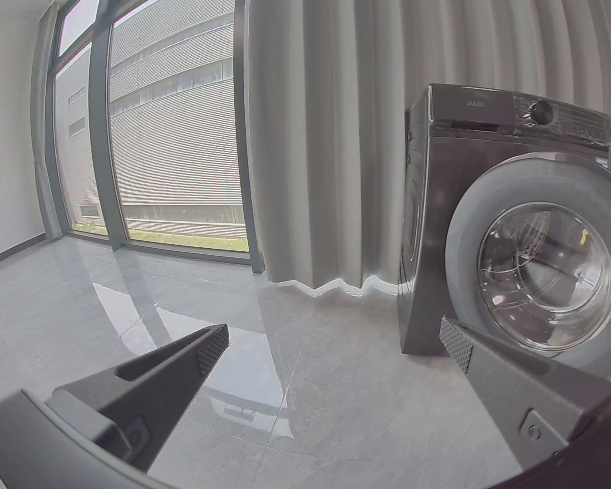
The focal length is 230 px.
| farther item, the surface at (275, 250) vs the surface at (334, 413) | surface at (275, 250) |
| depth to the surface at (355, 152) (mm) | 829 |
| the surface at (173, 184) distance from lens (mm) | 1432 |
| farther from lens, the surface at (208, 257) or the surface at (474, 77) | surface at (208, 257) |
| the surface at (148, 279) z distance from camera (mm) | 1288 |
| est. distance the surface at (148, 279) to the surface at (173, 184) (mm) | 650 |
